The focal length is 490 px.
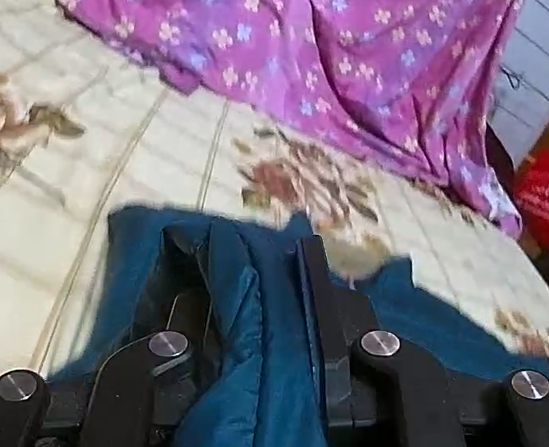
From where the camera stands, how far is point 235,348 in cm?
9.5

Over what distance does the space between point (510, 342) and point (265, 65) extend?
73.4 centimetres

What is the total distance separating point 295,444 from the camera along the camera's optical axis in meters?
0.079

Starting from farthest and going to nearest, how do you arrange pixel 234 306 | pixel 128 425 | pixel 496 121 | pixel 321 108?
1. pixel 496 121
2. pixel 321 108
3. pixel 234 306
4. pixel 128 425

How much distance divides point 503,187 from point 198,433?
5.139 ft

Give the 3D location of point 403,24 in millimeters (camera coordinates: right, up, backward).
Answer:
(341, 508, -1171)

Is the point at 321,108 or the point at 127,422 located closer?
the point at 127,422

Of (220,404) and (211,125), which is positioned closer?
(220,404)

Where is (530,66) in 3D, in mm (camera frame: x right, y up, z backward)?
(853, 485, -1407)

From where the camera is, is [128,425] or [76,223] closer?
[128,425]

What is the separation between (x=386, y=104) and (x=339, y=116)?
0.141 meters

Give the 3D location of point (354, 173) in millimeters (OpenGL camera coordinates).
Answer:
(158, 97, -962)

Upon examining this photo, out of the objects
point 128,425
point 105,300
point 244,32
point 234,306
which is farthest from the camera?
point 244,32

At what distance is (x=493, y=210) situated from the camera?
1295 mm

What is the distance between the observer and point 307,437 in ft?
0.263

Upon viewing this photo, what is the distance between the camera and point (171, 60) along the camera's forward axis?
0.855 meters

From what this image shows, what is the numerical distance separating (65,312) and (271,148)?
54.2 centimetres

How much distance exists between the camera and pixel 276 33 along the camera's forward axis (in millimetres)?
1012

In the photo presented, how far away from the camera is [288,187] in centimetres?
75.8

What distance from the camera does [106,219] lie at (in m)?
0.476

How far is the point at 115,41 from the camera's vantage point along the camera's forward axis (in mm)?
820

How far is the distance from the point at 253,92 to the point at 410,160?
50.6 cm
